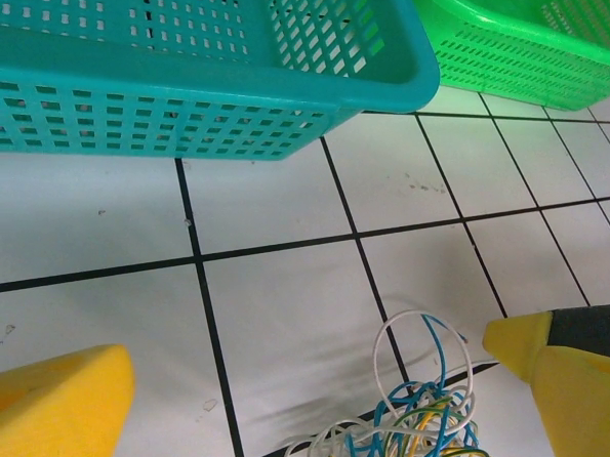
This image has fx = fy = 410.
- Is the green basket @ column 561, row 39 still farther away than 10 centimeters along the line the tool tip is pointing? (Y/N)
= Y.
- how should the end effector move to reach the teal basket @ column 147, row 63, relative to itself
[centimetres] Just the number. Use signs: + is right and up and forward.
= (-5.6, 6.0, 6.0)
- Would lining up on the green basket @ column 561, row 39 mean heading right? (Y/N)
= Y.
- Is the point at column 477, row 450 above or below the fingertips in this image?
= Below.
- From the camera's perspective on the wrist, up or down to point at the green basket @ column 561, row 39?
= up
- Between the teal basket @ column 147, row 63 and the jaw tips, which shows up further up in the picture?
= The teal basket @ column 147, row 63.
